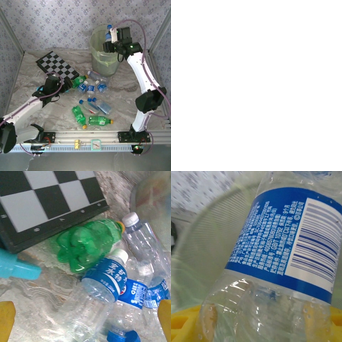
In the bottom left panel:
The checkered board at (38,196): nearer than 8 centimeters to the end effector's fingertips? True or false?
False

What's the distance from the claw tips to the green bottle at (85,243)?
About 9.6 centimeters

